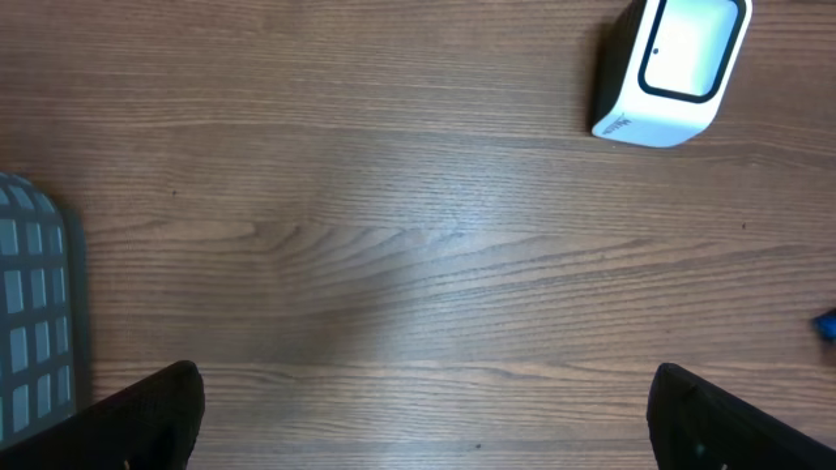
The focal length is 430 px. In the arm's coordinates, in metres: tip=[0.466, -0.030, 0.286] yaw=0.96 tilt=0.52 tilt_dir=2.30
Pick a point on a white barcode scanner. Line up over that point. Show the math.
White barcode scanner: pixel (674, 39)
Going straight down, the gripper lands at: (377, 289)
Offset right in the image ≈ 0.233 m
Offset up in the image ≈ 0.206 m
Image right, in the arm's axes = (cos(yaw), sin(yaw)) = (cos(0.96), sin(0.96)) = (0.574, 0.819)
Image up, in the arm's axes = (-sin(yaw), cos(yaw)) = (-0.819, 0.574)
Move = offset right * image right + offset up * image up = 0.233 * (0.574, 0.819) + 0.206 * (-0.819, 0.574) = (-0.035, 0.309) m
Goal = tip + move = (0.466, -0.030) + (-0.035, 0.309) = (0.431, 0.279) m
Length of the move = sqrt((-0.035)^2 + 0.309^2) = 0.311 m
Already lined up (within 0.02 m)? 0.311 >= 0.02, so no
